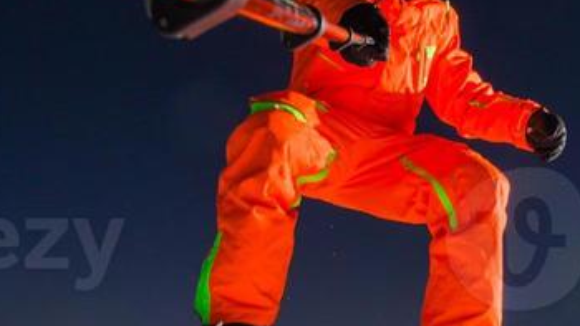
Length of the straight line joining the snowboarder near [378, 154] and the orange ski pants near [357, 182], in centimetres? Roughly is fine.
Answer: About 9 centimetres.
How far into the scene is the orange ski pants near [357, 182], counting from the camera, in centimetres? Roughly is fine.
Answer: 217 centimetres, roughly.
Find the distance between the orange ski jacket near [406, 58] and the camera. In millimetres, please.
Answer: The depth is 2205 millimetres.
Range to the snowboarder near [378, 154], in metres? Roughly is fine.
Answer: Maybe 2.17 metres.
